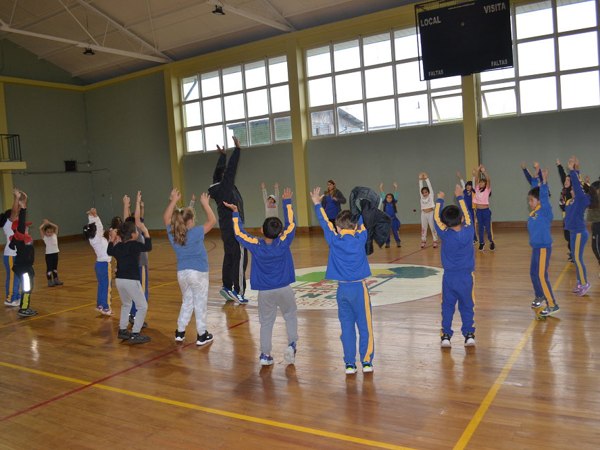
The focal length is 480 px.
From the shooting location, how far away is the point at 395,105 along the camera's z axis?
15725 mm

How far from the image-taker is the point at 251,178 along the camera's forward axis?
18.6 metres

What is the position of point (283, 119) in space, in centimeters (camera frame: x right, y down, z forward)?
(-61, -391, 1780)

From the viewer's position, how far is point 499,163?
1430 cm

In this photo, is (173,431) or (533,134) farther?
(533,134)

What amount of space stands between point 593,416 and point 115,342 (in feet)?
15.7

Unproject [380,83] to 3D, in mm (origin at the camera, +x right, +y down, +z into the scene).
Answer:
(2643, -4676, 15892)

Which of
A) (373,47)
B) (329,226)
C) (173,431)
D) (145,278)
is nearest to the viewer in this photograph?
(173,431)

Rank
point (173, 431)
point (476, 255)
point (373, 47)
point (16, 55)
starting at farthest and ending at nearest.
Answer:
point (16, 55)
point (373, 47)
point (476, 255)
point (173, 431)

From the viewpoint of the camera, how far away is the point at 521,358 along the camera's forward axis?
411 centimetres

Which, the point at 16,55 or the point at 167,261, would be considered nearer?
the point at 167,261

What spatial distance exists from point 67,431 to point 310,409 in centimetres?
175

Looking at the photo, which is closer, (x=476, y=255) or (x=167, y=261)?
(x=476, y=255)

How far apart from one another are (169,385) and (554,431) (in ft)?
9.75

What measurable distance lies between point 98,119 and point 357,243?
842 inches

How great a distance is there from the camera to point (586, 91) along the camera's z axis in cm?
1317

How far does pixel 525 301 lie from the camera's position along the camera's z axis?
5949 millimetres

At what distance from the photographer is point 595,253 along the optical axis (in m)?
7.05

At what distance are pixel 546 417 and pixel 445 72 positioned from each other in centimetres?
1158

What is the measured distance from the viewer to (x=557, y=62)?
13.4 meters

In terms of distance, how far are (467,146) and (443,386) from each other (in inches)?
473

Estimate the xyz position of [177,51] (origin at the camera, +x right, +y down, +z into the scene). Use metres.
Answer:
(-4.84, -6.86, 19.03)

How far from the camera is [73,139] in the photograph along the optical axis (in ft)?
73.4
